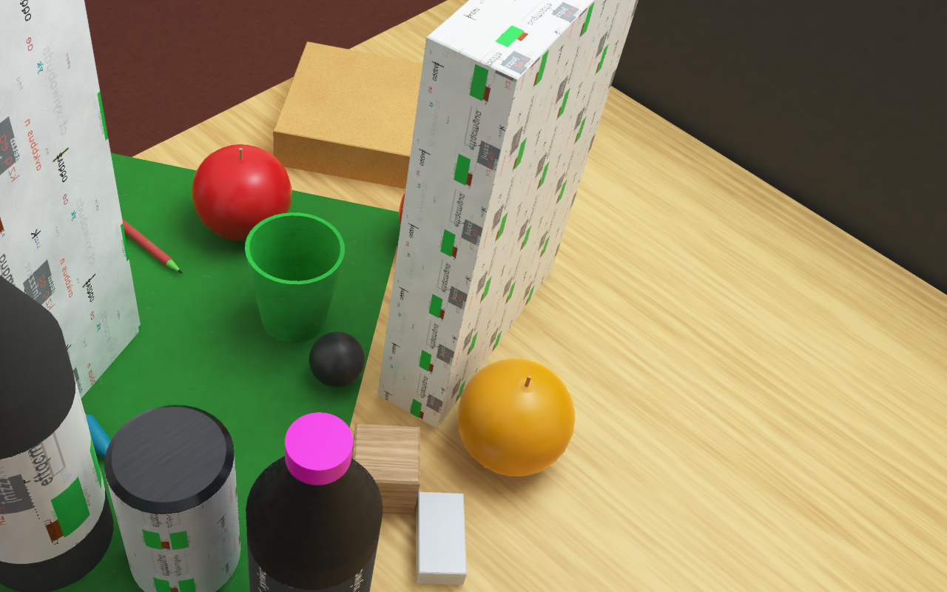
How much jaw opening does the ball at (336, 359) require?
About 3.8 cm

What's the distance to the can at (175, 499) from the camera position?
About 48.7 cm

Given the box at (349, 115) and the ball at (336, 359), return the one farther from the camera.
The box

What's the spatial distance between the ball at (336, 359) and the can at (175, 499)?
About 19.6 cm

